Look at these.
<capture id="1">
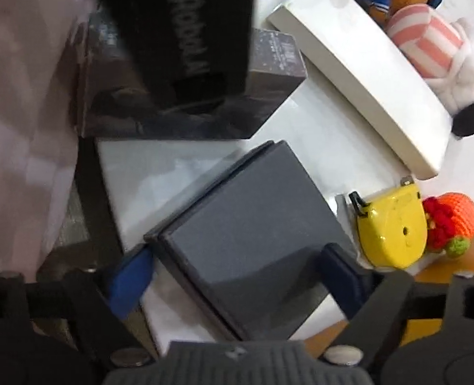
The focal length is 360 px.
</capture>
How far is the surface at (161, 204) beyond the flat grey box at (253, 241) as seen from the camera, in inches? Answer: 1.0 inches
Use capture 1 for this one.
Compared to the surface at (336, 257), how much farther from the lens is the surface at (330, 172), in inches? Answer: 3.5 inches
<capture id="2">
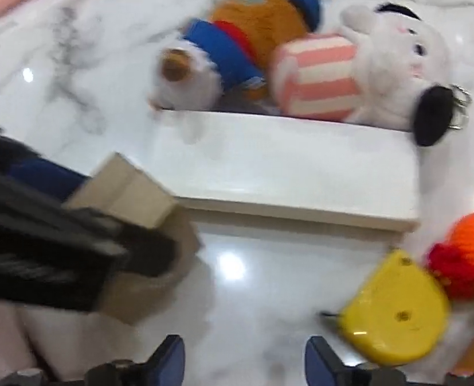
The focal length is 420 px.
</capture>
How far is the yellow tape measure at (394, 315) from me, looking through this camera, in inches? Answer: 7.6 inches
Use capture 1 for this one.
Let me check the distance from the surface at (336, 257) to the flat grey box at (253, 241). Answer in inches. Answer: 1.4 inches
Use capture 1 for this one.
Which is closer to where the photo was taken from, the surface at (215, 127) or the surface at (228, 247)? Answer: the surface at (228, 247)
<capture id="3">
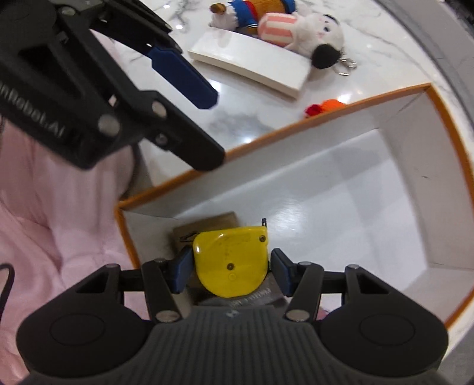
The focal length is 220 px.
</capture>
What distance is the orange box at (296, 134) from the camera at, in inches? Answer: 5.5 inches
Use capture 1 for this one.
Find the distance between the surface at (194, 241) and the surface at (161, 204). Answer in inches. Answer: 1.7 inches
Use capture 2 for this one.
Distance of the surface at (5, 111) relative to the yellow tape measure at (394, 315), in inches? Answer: 12.5 inches
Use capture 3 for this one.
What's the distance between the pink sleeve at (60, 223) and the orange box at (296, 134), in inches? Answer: 11.8 inches
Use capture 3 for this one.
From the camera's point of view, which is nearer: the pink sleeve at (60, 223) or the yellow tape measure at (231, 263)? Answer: the yellow tape measure
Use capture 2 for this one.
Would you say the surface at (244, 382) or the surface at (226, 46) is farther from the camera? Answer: the surface at (226, 46)
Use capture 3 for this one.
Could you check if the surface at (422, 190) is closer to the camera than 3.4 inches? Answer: no
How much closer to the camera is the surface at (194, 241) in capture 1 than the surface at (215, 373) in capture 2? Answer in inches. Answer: 2.8 inches
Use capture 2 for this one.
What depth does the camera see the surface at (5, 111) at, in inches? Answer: 12.1 inches
